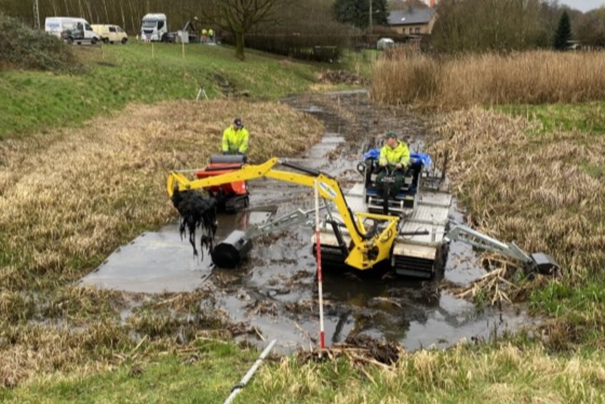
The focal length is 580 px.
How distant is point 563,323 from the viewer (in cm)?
731

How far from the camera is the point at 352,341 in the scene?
6.79 metres

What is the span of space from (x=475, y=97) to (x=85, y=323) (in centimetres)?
2096

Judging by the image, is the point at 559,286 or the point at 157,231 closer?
the point at 559,286

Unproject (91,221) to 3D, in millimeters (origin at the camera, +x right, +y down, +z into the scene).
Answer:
(-4012, 374, 11077)

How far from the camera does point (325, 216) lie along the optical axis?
9.99 m

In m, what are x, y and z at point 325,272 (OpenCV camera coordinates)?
(0.38, 1.16, 9.51)

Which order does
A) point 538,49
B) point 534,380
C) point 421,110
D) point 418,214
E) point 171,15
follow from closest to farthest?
point 534,380 < point 418,214 < point 421,110 < point 538,49 < point 171,15

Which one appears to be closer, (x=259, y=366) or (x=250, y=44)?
(x=259, y=366)

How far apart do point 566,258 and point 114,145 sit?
41.5 feet

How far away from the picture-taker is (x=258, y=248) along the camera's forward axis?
34.9 feet

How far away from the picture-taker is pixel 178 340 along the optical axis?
7256 millimetres

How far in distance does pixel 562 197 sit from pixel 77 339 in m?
9.54

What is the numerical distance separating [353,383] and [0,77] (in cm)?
2104

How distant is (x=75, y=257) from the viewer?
9787mm

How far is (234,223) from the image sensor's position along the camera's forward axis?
39.7 ft

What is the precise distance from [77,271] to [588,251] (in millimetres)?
8266

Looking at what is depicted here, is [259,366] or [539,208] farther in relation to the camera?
[539,208]

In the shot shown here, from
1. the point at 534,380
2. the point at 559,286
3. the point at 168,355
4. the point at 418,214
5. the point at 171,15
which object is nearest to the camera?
the point at 534,380

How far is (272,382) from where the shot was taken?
5.43 m

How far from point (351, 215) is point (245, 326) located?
226 centimetres

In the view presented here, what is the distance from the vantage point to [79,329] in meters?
7.45

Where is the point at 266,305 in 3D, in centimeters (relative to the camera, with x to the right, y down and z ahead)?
(-51, 148, 829)
